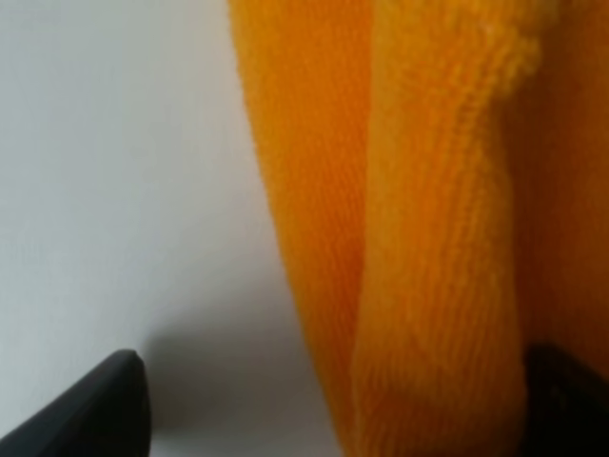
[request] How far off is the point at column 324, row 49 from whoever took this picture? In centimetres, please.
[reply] 10.4 centimetres
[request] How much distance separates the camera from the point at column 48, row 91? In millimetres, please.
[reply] 114 millimetres
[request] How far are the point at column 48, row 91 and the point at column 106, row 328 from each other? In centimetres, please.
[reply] 4.8 centimetres
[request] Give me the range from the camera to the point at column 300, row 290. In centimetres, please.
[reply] 11.1 centimetres
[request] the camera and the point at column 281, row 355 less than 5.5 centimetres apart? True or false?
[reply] False
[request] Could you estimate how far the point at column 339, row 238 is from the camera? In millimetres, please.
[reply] 105 millimetres
